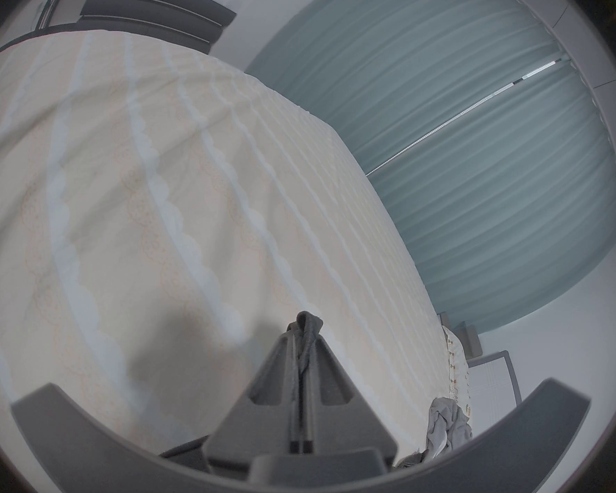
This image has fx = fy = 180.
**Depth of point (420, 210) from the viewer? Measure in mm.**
1149

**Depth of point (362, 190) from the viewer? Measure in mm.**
669

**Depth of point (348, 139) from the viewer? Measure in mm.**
1203

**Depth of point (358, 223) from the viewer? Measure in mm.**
425

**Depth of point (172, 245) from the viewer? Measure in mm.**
104

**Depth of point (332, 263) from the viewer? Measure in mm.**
253

